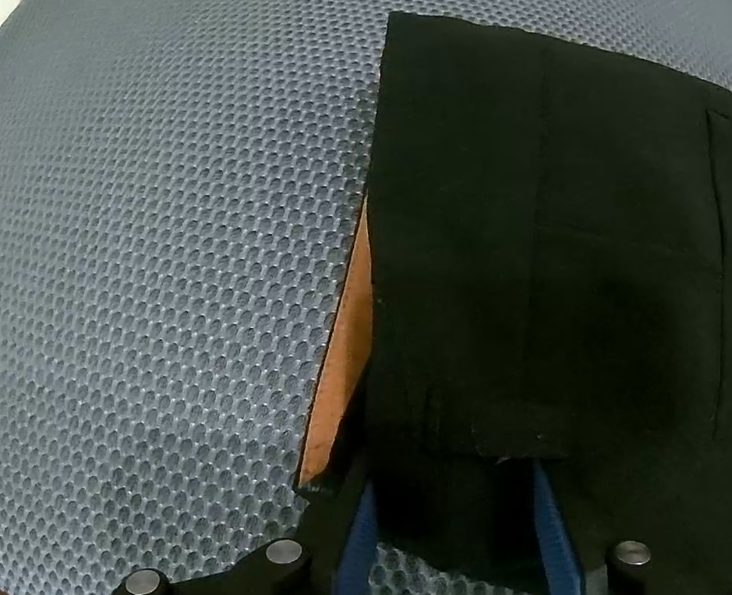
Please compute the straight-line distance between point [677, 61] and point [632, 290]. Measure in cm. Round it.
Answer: ~17 centimeters
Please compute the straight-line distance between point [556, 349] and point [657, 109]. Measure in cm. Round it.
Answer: ~9 centimeters
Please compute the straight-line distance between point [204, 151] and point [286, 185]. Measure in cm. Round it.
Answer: ~4 centimeters
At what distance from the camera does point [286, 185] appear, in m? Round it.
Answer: ~0.17 meters
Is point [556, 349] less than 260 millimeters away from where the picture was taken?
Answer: yep
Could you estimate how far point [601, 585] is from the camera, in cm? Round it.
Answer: ~6 centimeters
